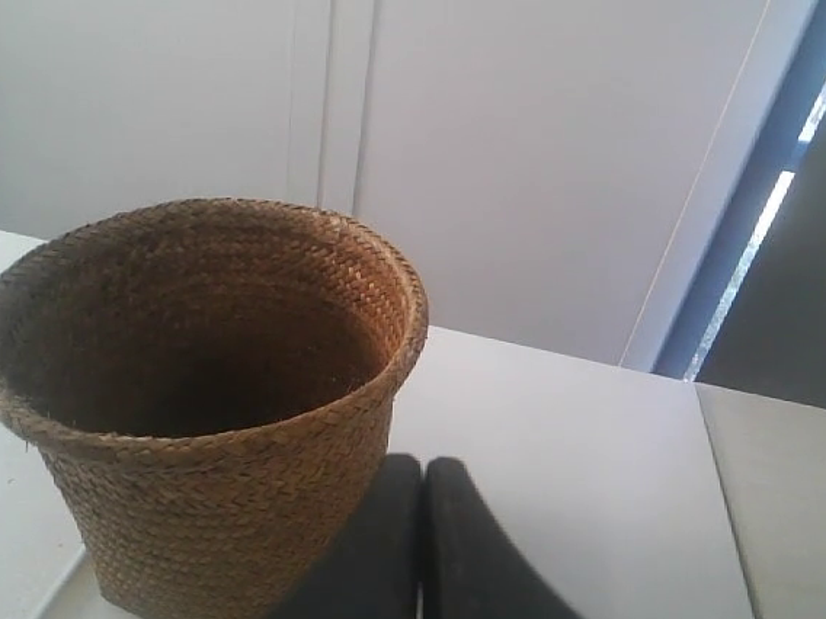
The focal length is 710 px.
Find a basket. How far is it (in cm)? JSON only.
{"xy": [199, 359], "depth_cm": 58.3}
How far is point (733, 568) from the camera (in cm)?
63.6
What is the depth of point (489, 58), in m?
1.060
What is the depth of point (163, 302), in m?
0.542
